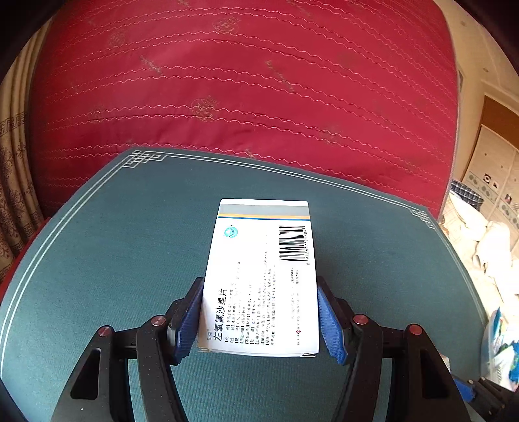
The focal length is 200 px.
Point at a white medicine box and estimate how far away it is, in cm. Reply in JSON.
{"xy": [262, 275], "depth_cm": 11.7}
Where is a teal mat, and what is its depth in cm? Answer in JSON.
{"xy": [114, 259], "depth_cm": 16.1}
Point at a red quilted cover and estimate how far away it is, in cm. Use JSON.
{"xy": [243, 81], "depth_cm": 37.3}
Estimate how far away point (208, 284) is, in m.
0.113
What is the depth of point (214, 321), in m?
0.099
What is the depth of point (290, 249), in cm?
12.7
